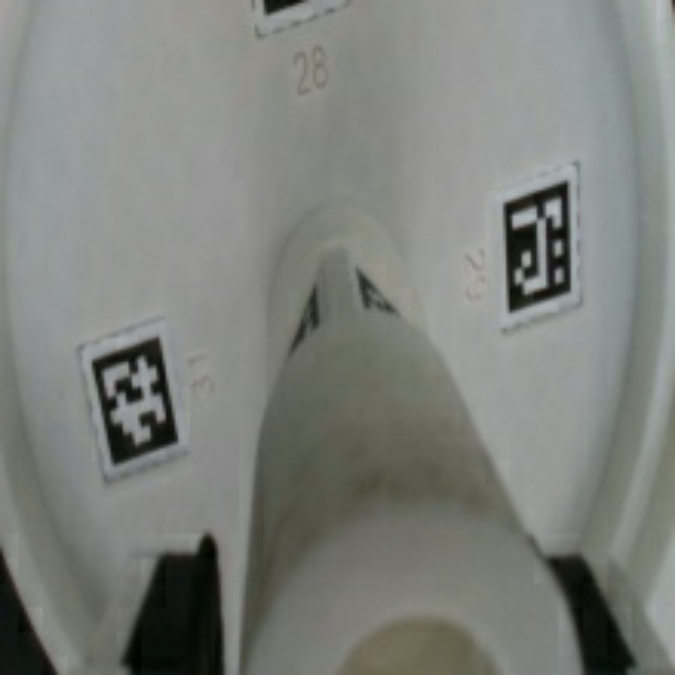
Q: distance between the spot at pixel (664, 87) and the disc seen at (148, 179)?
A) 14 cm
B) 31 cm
A) 14 cm
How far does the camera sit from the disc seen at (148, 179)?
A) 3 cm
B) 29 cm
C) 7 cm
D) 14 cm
D) 14 cm
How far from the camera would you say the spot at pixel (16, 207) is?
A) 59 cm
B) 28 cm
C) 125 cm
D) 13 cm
D) 13 cm
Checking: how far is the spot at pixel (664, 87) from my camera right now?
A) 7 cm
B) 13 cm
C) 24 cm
B) 13 cm
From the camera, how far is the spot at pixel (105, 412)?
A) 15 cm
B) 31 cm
A) 15 cm
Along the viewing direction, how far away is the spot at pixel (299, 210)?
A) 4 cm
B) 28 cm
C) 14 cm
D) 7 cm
C) 14 cm
